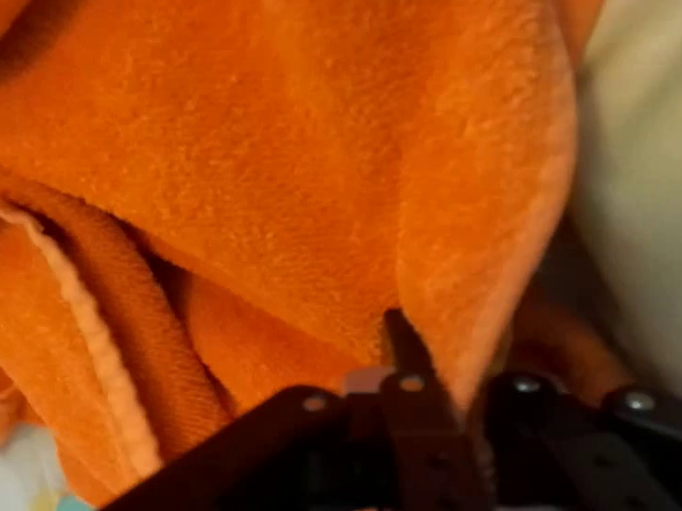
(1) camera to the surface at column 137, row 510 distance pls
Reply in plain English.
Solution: In camera coordinates, the surface at column 137, row 510 has a depth of 90mm.
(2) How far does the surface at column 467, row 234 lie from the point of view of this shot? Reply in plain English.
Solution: The surface at column 467, row 234 appears at a camera distance of 142mm.
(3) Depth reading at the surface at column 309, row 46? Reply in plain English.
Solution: The surface at column 309, row 46 lies at roughly 154mm from the camera.
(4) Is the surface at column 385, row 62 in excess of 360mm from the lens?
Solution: Nope.
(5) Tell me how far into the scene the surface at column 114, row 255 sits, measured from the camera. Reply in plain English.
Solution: By my estimate, the surface at column 114, row 255 is 195mm from the camera.
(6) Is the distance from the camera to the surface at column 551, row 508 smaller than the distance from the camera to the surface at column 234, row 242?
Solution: Yep.
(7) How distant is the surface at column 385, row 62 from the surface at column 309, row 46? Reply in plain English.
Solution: The Euclidean distance from the surface at column 309, row 46 to the surface at column 385, row 62 measures 19mm.
